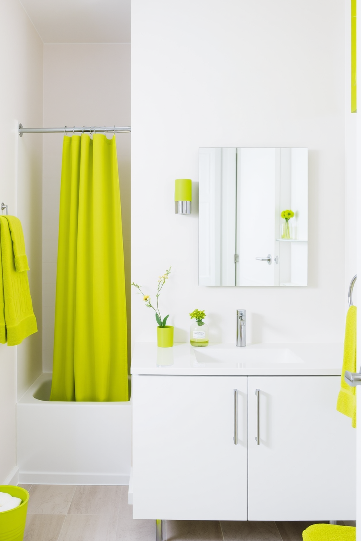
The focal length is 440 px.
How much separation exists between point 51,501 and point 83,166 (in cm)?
180

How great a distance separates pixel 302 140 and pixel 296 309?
0.87 metres

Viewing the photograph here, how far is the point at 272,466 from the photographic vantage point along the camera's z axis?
1.86 meters

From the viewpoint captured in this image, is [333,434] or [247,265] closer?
[333,434]

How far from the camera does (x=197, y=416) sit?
1848mm

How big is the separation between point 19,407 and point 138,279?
38.5 inches

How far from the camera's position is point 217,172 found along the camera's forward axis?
2222 mm

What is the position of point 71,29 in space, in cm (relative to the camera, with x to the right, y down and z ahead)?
(-69, -152, 276)

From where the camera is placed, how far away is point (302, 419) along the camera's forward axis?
1.85m

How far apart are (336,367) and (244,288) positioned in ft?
2.00

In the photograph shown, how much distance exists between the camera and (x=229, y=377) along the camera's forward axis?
1.85 metres

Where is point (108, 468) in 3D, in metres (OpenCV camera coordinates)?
(-0.40, 1.09, 2.42)

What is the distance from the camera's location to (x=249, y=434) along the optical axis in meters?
1.85

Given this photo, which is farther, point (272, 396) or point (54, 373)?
point (54, 373)

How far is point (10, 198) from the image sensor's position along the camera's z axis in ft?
7.60

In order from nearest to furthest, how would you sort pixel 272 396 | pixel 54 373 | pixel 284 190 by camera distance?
1. pixel 272 396
2. pixel 284 190
3. pixel 54 373

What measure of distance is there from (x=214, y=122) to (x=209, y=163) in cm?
22

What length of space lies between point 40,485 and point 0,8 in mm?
2470

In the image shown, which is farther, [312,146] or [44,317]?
[44,317]

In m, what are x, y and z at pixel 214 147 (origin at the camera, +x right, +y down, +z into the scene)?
(0.17, -0.62, 2.22)

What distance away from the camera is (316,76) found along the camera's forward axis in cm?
225

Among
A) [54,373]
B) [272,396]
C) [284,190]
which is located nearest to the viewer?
[272,396]

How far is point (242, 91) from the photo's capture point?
224 cm
